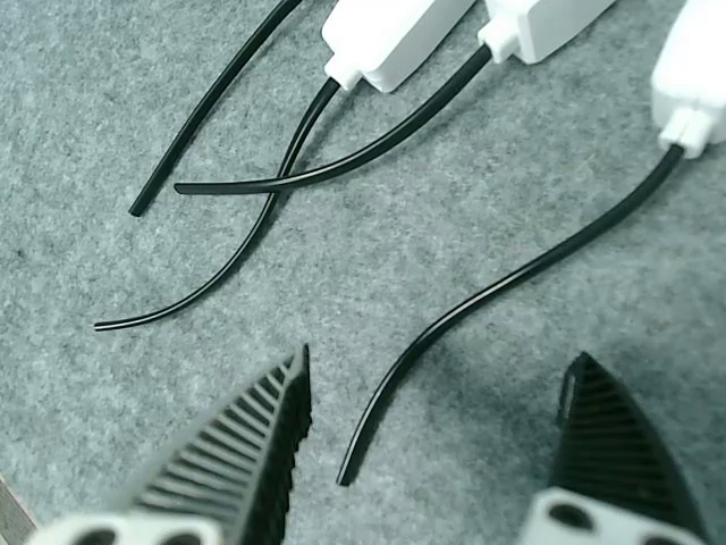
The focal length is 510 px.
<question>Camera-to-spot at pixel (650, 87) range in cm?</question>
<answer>13.6 centimetres.</answer>
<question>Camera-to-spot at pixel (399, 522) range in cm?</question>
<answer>14.1 centimetres.</answer>
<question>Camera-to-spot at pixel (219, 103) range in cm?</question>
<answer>19.2 centimetres.</answer>
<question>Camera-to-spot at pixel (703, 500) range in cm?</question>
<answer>11.9 centimetres.</answer>
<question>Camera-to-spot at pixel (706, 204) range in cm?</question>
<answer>12.7 centimetres.</answer>
